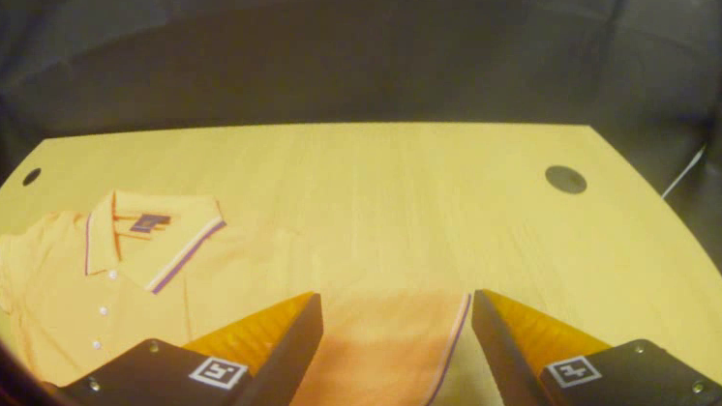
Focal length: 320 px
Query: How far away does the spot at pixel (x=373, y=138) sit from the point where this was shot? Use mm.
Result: It's roughly 375 mm from the lens.
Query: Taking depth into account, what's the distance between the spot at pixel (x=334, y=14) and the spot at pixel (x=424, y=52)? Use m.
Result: About 0.135 m.
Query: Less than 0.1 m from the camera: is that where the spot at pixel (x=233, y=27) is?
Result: no
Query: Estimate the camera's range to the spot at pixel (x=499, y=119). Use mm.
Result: Around 430 mm.
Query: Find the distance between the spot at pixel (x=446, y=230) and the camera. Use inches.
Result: I'd estimate 10.1 in.
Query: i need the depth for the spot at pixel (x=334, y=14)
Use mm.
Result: The spot at pixel (x=334, y=14) sits about 322 mm away.
